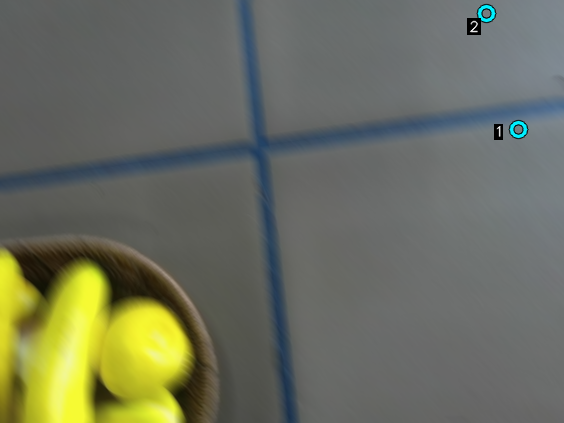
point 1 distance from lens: 34.2 centimeters
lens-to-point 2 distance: 34.5 centimeters
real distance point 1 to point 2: 10.3 centimeters
